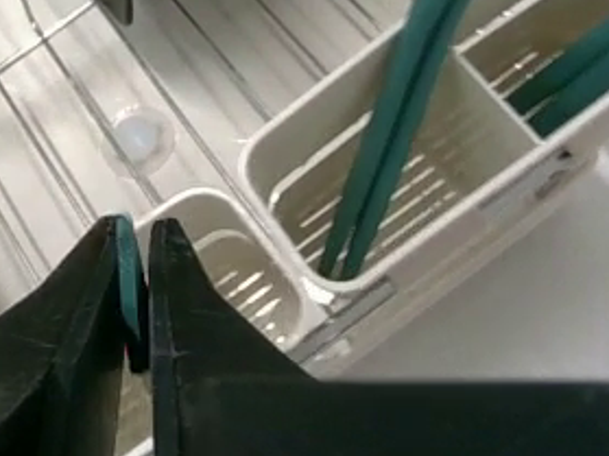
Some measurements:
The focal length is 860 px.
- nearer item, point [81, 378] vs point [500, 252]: point [81, 378]
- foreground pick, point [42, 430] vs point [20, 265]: point [42, 430]
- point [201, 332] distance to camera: 4 in
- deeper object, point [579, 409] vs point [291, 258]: point [291, 258]
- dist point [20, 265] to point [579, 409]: 15 in
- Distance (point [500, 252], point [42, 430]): 13 in
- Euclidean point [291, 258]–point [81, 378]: 5 in
